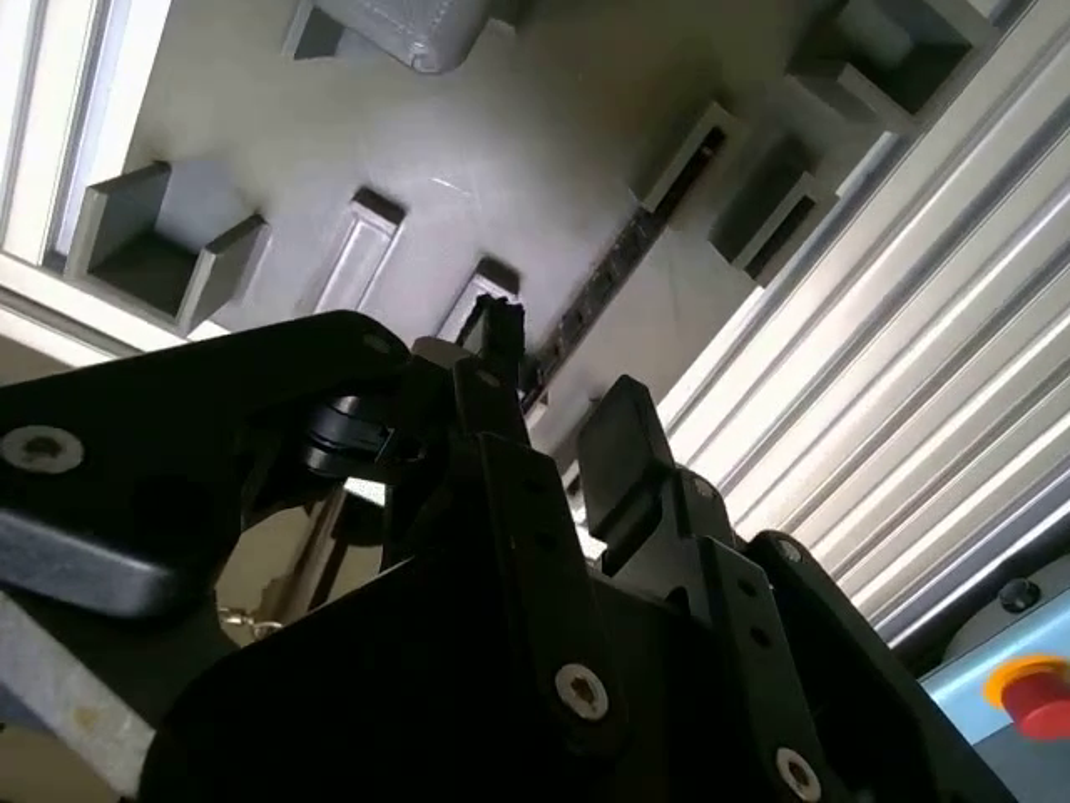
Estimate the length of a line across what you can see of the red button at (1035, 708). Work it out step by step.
Real size ≈ 2.7 cm
Edge pixels: (1035, 673), (1035, 738)
Size in the image = 738 - 673 = 65 px
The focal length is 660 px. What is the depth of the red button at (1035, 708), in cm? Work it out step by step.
Depth = focal length · real size / size in the image = 660 · 2.7 / 65 = 27.4 cm
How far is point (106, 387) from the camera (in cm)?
7.4
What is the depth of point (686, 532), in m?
0.105
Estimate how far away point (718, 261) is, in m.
0.234
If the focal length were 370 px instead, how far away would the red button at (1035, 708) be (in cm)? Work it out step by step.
Depth = focal length · real size / size in the image = 370 · 2.7 / 65 = 15.4 cm
